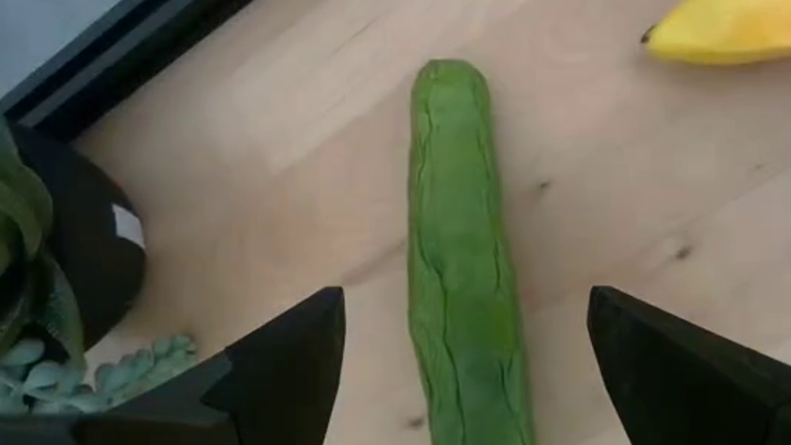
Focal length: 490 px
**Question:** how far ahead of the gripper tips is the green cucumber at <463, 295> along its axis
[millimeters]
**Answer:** ~33mm

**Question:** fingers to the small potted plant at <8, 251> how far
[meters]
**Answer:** ~0.12m

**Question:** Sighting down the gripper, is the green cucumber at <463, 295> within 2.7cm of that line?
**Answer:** yes

